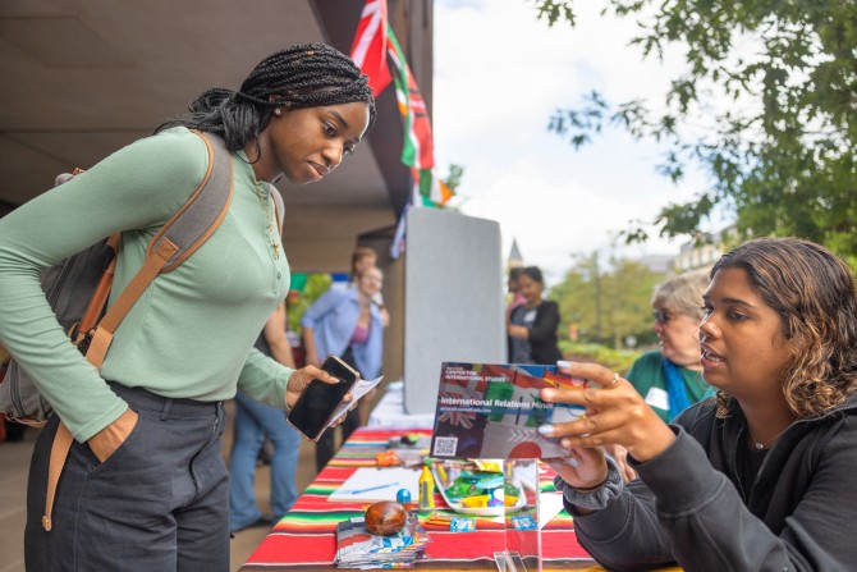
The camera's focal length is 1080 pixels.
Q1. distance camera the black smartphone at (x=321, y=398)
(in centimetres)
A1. about 212.8 cm

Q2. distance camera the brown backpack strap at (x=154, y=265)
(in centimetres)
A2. about 182.0 cm

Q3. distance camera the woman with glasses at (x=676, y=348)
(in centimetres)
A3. about 325.1 cm

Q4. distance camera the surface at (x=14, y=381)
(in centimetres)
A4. about 187.8 cm

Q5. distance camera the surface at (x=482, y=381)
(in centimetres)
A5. about 164.9 cm

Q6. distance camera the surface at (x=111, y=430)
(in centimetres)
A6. about 176.5 cm

